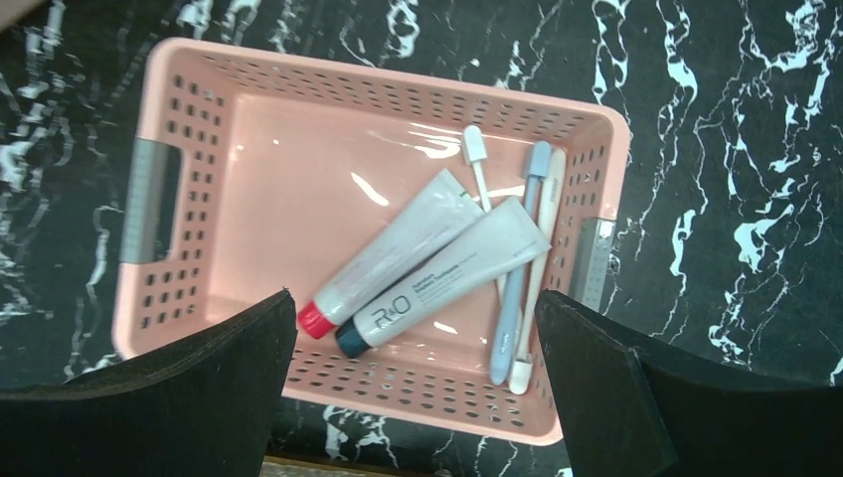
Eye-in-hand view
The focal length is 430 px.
the pink basket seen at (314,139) sideways correction: Left: 7.5 centimeters.
